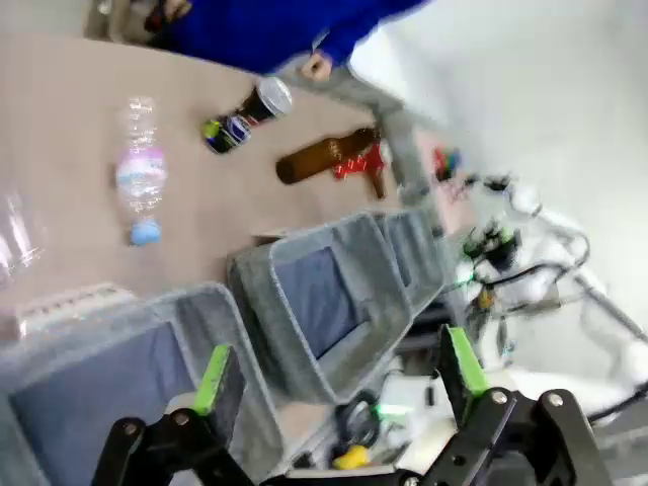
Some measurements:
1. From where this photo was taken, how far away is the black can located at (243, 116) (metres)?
The range from the camera to the black can located at (243, 116) is 0.454 m.
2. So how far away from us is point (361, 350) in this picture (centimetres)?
The estimated depth of point (361, 350) from the camera is 59.7 cm.
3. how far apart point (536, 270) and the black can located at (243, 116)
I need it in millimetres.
Measured in 3D, the distance from point (536, 270) to the black can located at (243, 116) is 810 mm.
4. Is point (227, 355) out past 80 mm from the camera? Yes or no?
yes
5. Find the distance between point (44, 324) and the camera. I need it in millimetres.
Seen from the camera, point (44, 324) lies at a depth of 217 mm.
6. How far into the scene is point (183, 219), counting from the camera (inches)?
Seen from the camera, point (183, 219) lies at a depth of 17.1 in.
